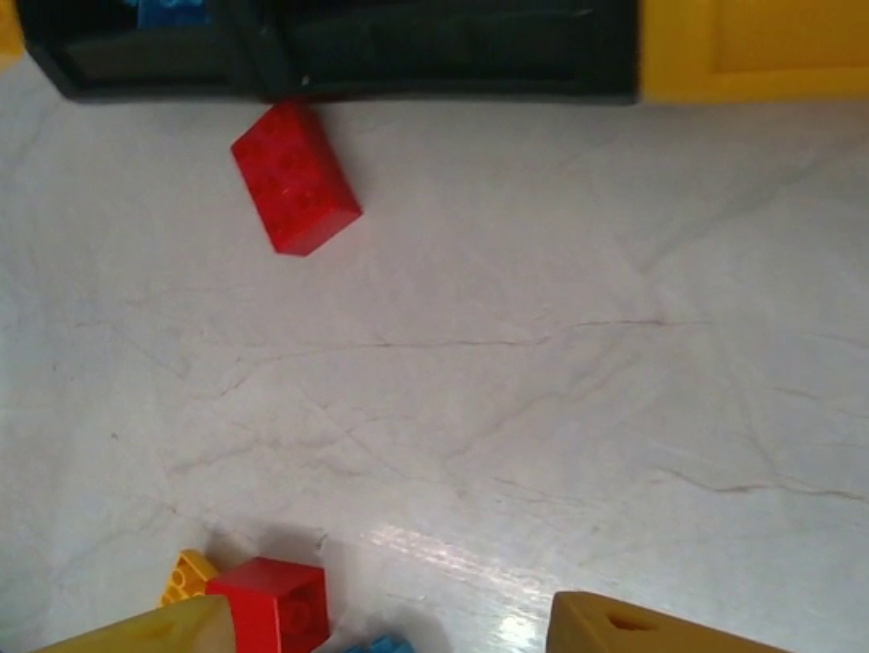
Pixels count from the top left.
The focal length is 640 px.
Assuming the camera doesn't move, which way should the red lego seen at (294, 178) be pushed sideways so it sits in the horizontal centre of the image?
Right.

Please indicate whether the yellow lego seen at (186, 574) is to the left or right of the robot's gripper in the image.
Left.

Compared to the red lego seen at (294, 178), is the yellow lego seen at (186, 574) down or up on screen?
Down.

